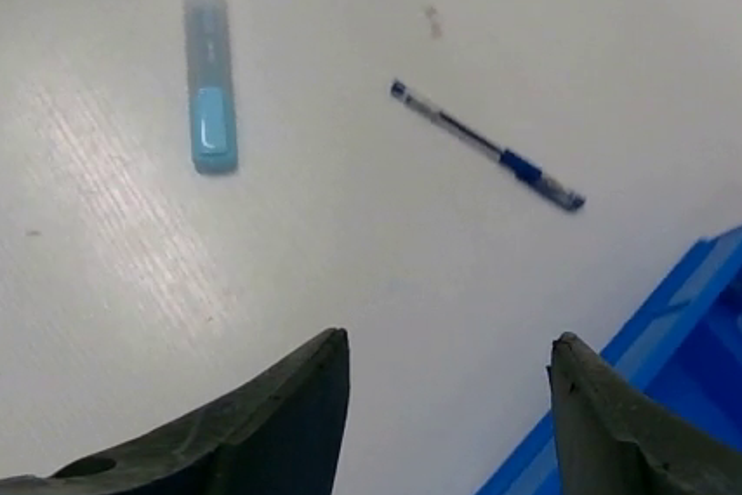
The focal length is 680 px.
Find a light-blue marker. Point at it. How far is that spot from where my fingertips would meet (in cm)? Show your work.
Where the fingertips would meet: pixel (447, 346), depth ~ 14.9 cm
Light-blue marker: pixel (205, 2), depth ~ 40.9 cm
Ahead = object depth - fingertip depth = 40.9 - 14.9 = 26.0 cm
Right of the fingertips ~ -15.6 cm
Down from the fingertips ~ -17.4 cm
Total distance = sqrt(ahead**2 + right**2 + down**2) = sqrt(26.0**2 + (-15.6)**2 + (-17.4)**2) = 35.0 cm
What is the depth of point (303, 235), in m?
0.402
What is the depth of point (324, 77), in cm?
43.0
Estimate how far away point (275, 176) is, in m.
0.405
